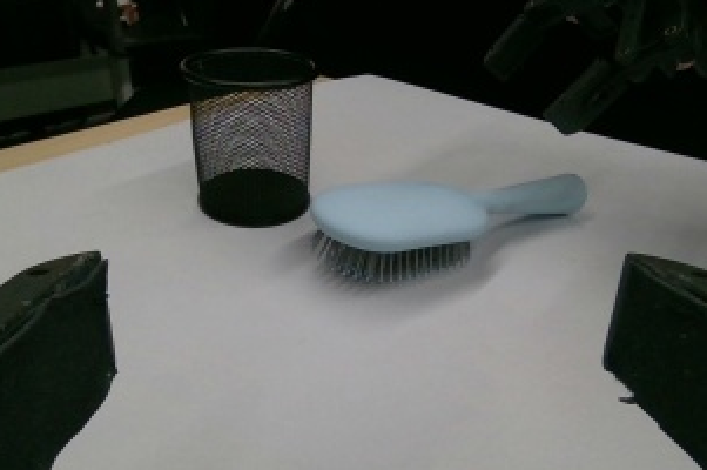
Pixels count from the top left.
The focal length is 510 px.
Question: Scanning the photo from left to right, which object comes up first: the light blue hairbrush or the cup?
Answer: the cup

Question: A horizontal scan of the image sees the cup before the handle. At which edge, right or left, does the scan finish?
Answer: right

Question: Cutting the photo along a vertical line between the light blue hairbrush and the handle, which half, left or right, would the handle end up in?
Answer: right

